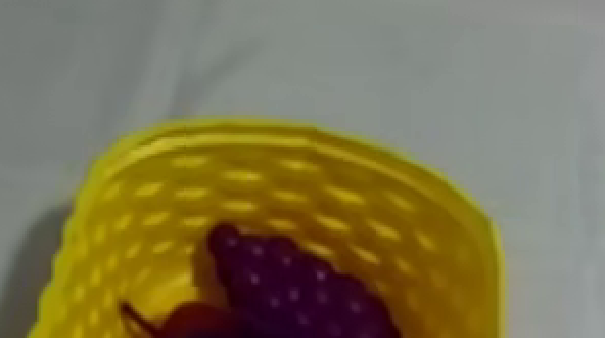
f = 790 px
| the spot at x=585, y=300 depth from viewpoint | 18.2 inches |
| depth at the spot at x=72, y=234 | 12.8 inches |
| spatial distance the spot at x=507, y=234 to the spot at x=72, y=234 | 10.9 inches |
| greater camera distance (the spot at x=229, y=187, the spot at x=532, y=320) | the spot at x=532, y=320 |
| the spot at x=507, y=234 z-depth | 19.1 inches |
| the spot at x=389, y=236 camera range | 15.8 inches |
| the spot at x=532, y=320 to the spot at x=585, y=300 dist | 1.6 inches |
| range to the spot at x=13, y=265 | 16.9 inches |
